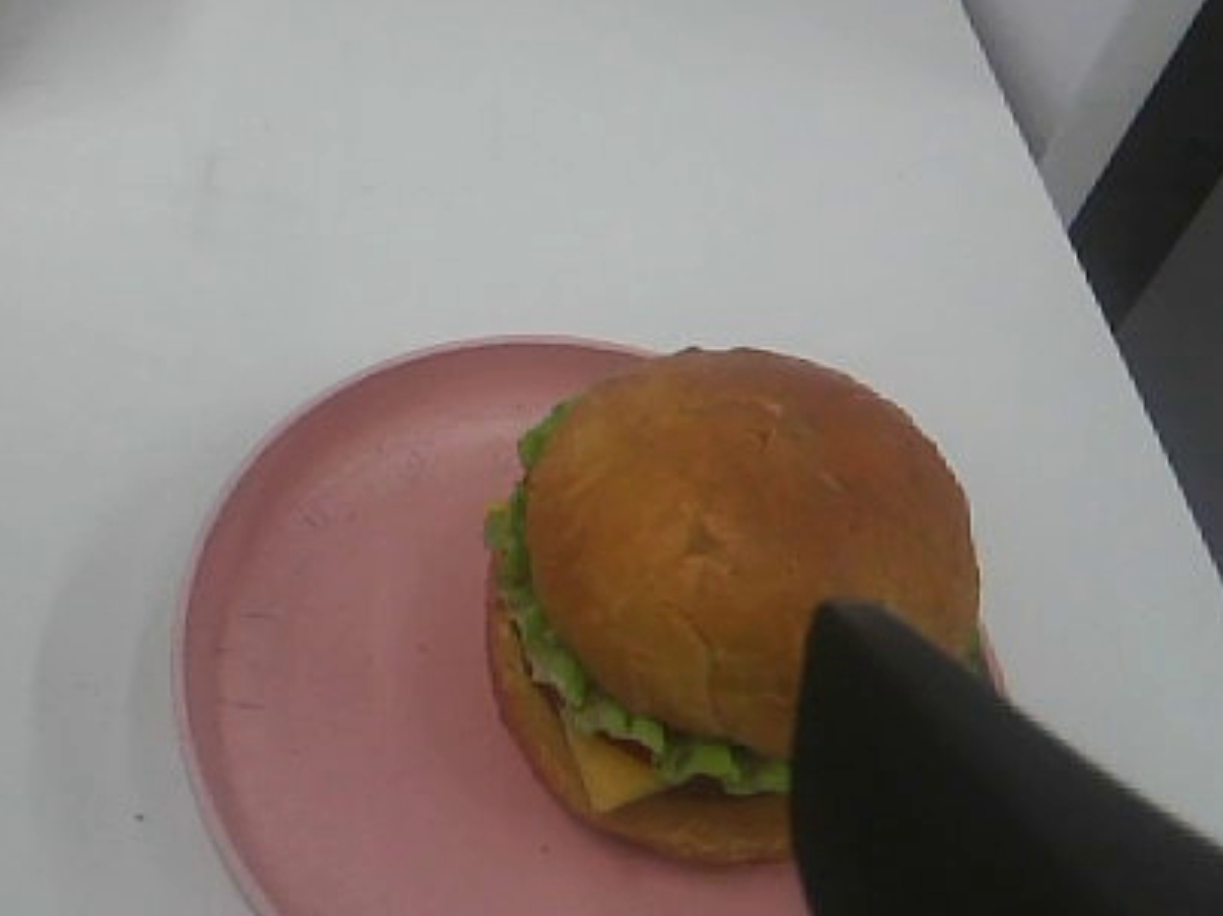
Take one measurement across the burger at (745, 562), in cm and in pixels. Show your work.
True size: about 11.0 cm
Opposite edges: (531, 761), (906, 414)
Apparent size = sqrt((906 - 531)^2 + (761 - 414)^2) = 511 px
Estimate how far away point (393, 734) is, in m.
0.358
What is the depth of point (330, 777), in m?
0.350
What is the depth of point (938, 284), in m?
0.491
